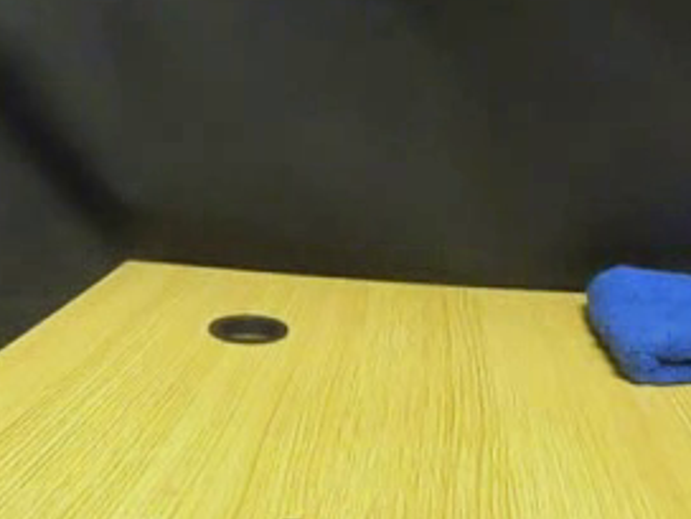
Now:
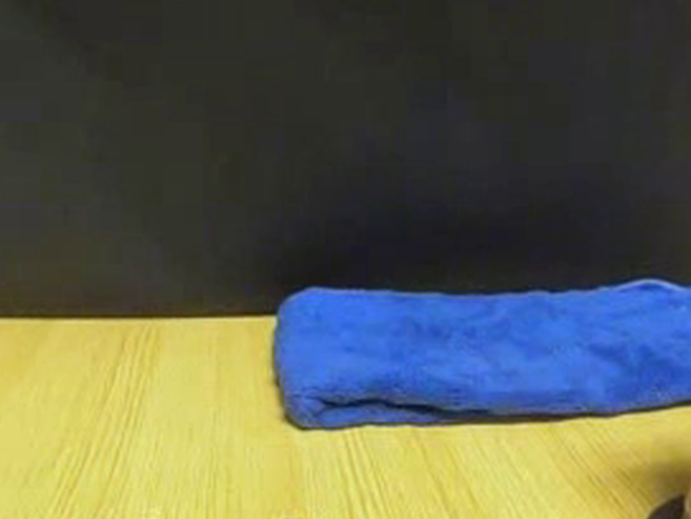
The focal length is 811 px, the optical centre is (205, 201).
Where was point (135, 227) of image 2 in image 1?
[472, 200]
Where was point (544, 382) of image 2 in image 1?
out of view
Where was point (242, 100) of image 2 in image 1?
[583, 89]
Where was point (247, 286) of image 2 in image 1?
[563, 262]
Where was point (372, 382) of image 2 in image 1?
out of view
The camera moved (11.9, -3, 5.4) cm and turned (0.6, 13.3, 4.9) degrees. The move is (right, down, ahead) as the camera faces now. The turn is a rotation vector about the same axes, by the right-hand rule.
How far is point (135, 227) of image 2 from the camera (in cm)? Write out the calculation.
Match in image 1: (472, 200)
Lens distortion: too large to triangulate
Estimated depth ≈ 62.0 cm
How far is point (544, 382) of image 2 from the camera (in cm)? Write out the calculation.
Match in image 1: out of view, so can't triangulate
Estimated depth ≈ 43.6 cm
